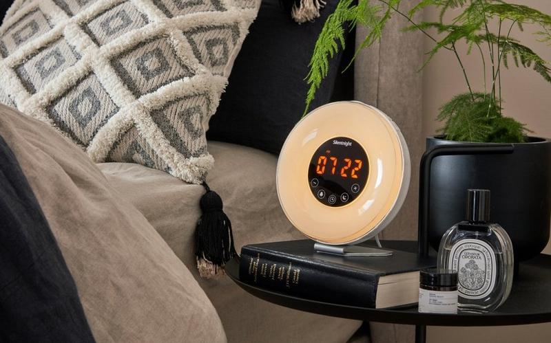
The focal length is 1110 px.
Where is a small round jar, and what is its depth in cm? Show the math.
Position in the image: (438, 291)
Endpoints: (437, 269), (439, 313)
Span in pixels = √((439 - 437)² + (313 - 269)²) = 44 px
Actual span ≈ 4.7 cm
Depth = focal length × actual span / span in pixels = 1110 × 4.7 / 44 = 118.6 cm
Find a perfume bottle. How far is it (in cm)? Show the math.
Position in the image: (478, 256)
Endpoints: (471, 189), (483, 311)
Span in pixels = √((483 - 471)² + (311 - 189)²) = 123 px
Actual span ≈ 13.4 cm
Depth = focal length × actual span / span in pixels = 1110 × 13.4 / 123 = 120.9 cm
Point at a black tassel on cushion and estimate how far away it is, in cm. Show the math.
Position in the image: (213, 236)
Endpoints: (205, 182), (213, 276)
Span in pixels = √((213 - 205)² + (276 - 182)²) = 94 px
Actual span ≈ 12.7 cm
Depth = focal length × actual span / span in pixels = 1110 × 12.7 / 94 = 150.0 cm
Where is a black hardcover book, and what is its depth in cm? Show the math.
Position in the image: (334, 274)
Endpoints: (240, 264), (418, 282)
Span in pixels = √((418 - 240)² + (282 - 264)²) = 179 px
Actual span ≈ 20.1 cm
Depth = focal length × actual span / span in pixels = 1110 × 20.1 / 179 = 124.6 cm
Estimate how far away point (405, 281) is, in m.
1.220
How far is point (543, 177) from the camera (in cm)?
134.8
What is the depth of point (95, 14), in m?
1.682
